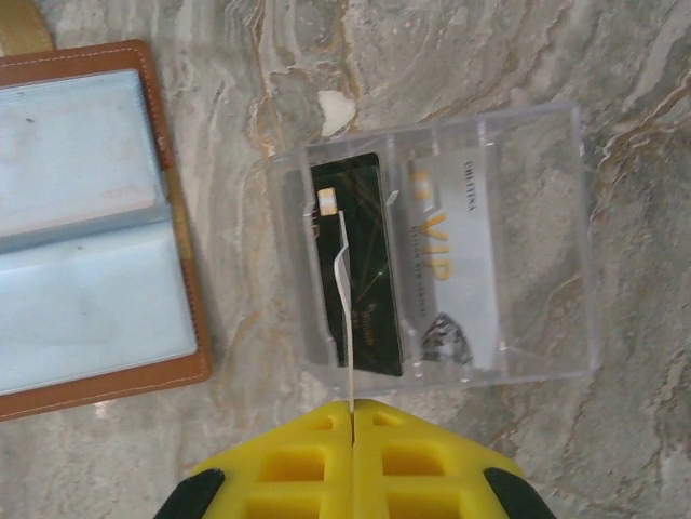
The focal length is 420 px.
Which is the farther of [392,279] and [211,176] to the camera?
[211,176]

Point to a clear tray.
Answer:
[540,227]

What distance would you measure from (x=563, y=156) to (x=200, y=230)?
0.186 metres

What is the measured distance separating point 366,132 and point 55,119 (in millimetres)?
139

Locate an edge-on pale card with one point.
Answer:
(346, 301)

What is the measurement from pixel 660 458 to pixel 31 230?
1.140 ft

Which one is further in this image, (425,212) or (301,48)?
(301,48)

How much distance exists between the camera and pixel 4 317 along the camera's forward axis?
18.6 centimetres

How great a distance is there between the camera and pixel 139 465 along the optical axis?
21.2 centimetres

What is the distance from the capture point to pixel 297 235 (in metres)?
0.208

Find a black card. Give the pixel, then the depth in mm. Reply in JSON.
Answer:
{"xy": [356, 270], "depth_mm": 176}

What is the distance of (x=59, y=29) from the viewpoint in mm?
188

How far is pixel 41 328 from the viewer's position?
0.188 m

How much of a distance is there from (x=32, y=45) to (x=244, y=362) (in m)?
0.173

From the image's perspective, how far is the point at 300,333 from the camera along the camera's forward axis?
0.698 feet

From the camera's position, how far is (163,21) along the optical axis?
7.55 inches

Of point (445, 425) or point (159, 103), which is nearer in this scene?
point (159, 103)

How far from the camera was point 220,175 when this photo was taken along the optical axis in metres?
0.201

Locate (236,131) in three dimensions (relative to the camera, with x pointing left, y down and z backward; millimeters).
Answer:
(52, -61, -200)

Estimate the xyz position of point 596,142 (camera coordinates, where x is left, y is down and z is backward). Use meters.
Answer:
(-0.129, -0.061, -0.216)
